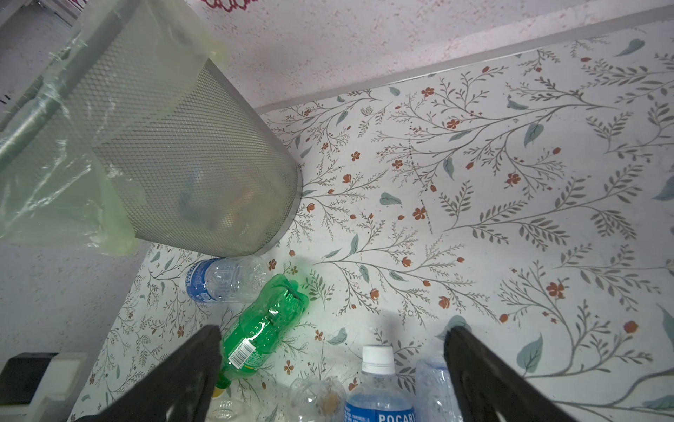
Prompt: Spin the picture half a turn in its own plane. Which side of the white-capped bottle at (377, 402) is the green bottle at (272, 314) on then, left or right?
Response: Right

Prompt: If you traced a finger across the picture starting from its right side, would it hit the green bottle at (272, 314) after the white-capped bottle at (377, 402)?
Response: Yes

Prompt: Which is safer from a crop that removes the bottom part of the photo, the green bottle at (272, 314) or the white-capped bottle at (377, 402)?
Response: The green bottle

